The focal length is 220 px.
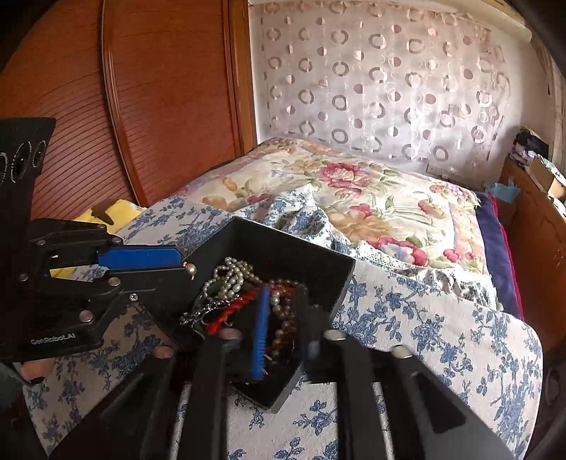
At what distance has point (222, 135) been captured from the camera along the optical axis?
1119 millimetres

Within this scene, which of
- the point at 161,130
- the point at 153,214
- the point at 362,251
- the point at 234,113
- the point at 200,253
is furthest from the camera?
the point at 234,113

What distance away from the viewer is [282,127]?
200.9 centimetres

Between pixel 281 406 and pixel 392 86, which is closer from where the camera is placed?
pixel 281 406

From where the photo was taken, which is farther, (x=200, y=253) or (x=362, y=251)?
(x=362, y=251)

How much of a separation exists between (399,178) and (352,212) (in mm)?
484

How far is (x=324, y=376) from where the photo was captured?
68mm

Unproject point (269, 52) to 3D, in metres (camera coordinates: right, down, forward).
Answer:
(-0.123, -1.778, 1.512)

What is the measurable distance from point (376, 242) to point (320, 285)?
1.711 ft

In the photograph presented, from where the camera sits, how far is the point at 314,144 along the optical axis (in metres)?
1.299

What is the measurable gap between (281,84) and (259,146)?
39.62 inches

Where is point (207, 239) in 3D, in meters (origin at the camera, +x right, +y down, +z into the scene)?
(-0.069, 0.000, 0.194)

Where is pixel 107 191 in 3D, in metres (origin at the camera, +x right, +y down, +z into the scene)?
(-0.710, -0.191, 0.661)

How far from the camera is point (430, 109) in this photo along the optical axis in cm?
122.3

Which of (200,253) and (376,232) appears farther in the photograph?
(376,232)

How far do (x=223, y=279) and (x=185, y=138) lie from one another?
969 millimetres

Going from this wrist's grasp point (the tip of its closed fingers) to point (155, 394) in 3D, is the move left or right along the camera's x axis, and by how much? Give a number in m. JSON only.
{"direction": "left", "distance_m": 0.041}

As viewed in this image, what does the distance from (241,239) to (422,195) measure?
99.6 centimetres

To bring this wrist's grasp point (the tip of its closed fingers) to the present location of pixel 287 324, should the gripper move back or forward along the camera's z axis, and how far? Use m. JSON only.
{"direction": "forward", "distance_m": 0.028}

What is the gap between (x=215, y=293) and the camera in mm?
201

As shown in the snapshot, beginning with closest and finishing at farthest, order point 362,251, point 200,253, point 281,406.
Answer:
point 281,406
point 200,253
point 362,251

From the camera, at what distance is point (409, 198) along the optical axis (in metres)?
0.859

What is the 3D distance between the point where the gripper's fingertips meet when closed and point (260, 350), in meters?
0.055

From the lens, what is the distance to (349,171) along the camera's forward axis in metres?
1.051

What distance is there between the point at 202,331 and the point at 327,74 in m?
2.039

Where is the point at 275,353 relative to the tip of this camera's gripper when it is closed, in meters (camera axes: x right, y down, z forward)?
(-0.006, 0.045, 0.012)

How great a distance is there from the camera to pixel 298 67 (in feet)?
4.985
